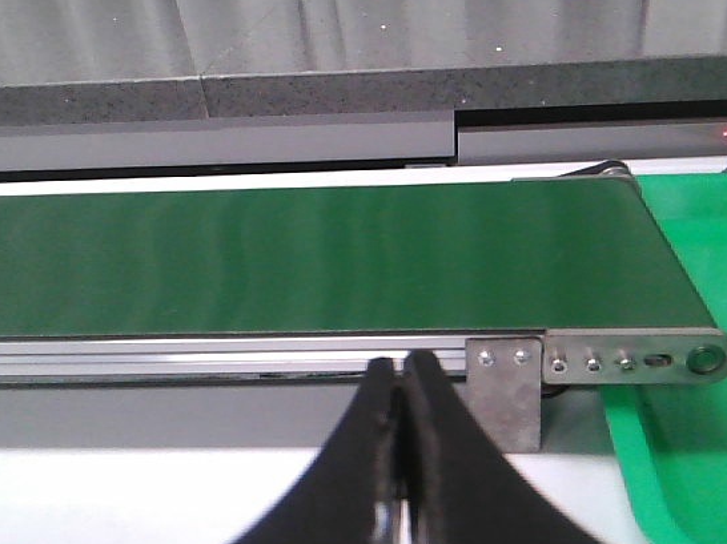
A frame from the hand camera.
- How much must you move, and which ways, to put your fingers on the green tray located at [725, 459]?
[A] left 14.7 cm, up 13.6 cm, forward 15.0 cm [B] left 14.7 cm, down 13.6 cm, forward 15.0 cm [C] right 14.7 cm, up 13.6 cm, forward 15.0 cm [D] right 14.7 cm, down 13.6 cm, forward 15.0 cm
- D
